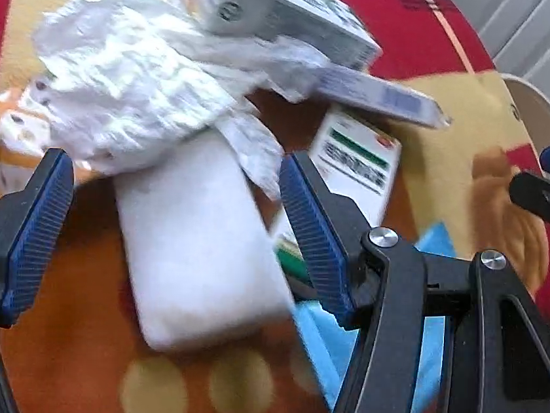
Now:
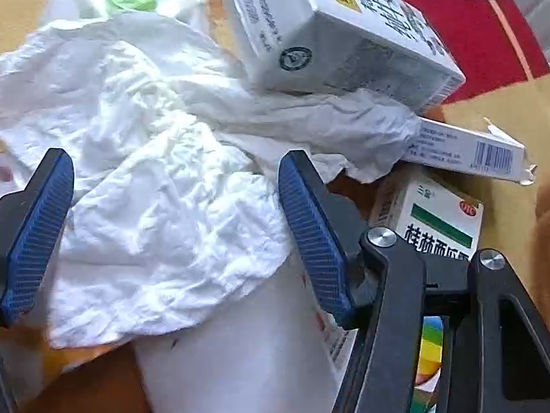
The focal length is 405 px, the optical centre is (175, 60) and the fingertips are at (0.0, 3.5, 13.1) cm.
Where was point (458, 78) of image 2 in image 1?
[373, 48]
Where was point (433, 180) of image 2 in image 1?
[351, 117]
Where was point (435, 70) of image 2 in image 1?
[345, 36]
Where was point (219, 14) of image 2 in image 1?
[192, 1]
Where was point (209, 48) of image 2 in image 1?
[181, 16]
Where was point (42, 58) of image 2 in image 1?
[73, 16]
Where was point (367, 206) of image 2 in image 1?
[300, 136]
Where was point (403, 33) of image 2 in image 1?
[314, 6]
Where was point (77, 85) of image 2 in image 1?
[94, 35]
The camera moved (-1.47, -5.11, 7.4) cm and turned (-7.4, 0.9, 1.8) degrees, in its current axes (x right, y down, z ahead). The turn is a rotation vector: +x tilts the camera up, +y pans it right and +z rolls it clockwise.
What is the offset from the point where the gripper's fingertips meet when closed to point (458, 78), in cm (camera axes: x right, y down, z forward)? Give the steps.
In image 1: (373, 48)
Lens distortion: too large to triangulate
Depth ≈ 15.8 cm
Right of the camera ≈ 13.5 cm
Down from the camera ≈ 0.8 cm
Offset = (right, down, depth) − fingertips = (13.5, 0.8, 15.8) − (0.0, 3.5, 13.1) = (13.5, -2.7, 2.7) cm
Between the fingers? no
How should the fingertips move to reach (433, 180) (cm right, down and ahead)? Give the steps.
In image 1: (351, 117)
Lens distortion: too large to triangulate
Depth ≈ 14.3 cm
Right of the camera ≈ 11.1 cm
Down from the camera ≈ 5.2 cm
Offset = (right, down, depth) − fingertips = (11.1, 5.2, 14.3) − (0.0, 3.5, 13.1) = (11.1, 1.7, 1.2) cm
Between the fingers? no
